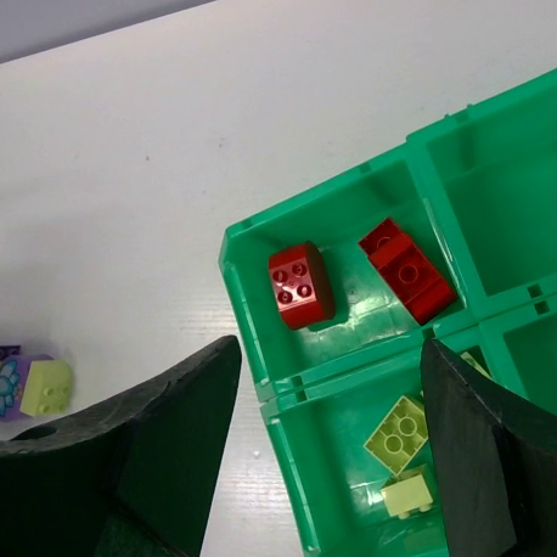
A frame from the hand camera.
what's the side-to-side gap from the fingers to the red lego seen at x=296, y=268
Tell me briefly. About 3.2 cm left, I think.
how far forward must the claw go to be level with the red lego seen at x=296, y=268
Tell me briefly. I'd say 15.4 cm.
